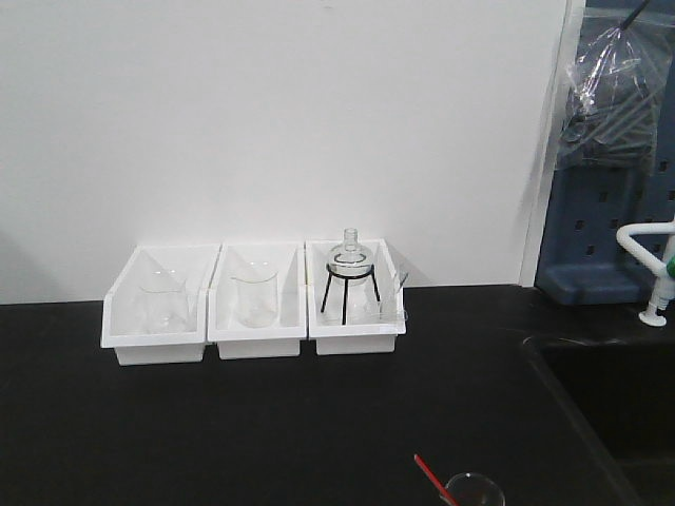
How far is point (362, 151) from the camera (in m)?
0.94
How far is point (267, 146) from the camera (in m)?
0.92
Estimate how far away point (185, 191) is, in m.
0.94
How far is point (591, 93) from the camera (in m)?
0.86
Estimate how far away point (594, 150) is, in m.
0.88
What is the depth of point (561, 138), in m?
0.89
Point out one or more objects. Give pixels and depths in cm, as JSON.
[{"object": "small glass beaker right bin", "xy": [391, 310], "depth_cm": 84.0}, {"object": "blue-grey pegboard drying rack", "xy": [582, 261], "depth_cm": 104.9}, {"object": "black wire tripod stand", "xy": [346, 278], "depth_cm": 86.7}, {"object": "plastic bag of black pegs", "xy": [619, 65], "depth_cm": 86.1}, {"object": "white lab faucet green knobs", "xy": [648, 260], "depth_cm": 77.1}, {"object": "round glass flask", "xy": [349, 264], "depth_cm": 87.5}]
